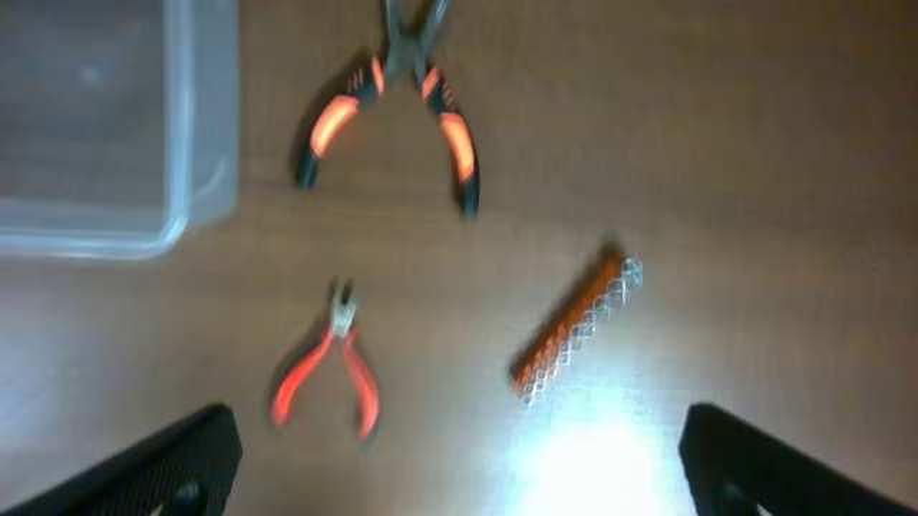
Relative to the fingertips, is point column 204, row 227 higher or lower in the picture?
Point column 204, row 227 is higher in the picture.
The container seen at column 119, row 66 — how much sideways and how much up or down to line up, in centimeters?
About 20.8 centimetres to the left and 6.0 centimetres up.
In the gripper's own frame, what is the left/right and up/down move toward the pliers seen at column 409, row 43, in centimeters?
It needs 3.0 centimetres to the left and 7.2 centimetres up.
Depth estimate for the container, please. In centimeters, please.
About 28.4 centimetres from the camera.
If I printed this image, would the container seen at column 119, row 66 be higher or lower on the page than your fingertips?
In the image, the container seen at column 119, row 66 appears higher than the fingertips.
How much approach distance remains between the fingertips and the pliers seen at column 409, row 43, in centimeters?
Something like 24.9 centimetres.
